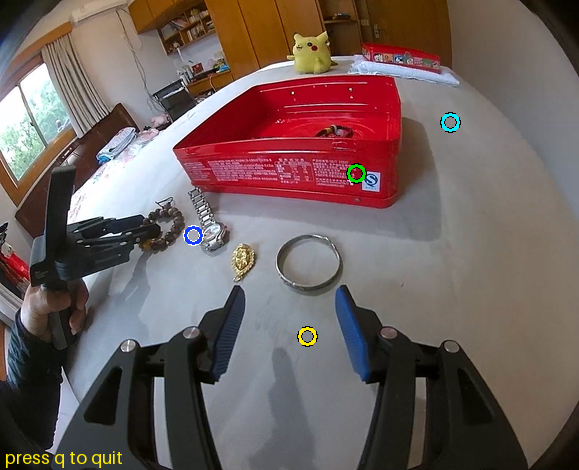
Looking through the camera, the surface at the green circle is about 16.9 cm away.
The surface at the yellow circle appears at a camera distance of 13.6 cm.
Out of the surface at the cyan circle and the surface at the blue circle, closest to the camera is the surface at the blue circle.
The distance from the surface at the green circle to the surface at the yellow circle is 12.8 cm.
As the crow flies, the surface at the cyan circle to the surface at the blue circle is 42.6 cm.
